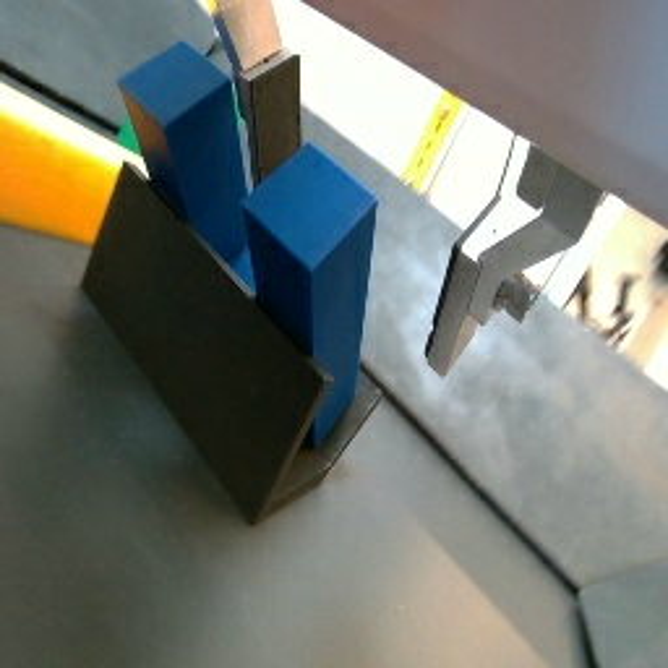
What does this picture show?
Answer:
It shows a robot gripper's view of a dark holder with blue rectangular pieces on a grey work surface.
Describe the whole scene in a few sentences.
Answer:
A dark, angled holder stands on a grey surface with blue rectangular pieces rising out of it. Metal gripper fingers reach in from the upper part of the view, and a bright orange-yellow object is at the left edge. The background beyond the surface is bright and blurry.
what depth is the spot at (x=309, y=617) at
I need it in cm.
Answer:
13.0
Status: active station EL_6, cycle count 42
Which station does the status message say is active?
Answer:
EL_6
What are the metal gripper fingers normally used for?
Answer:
Grasping and holding objects
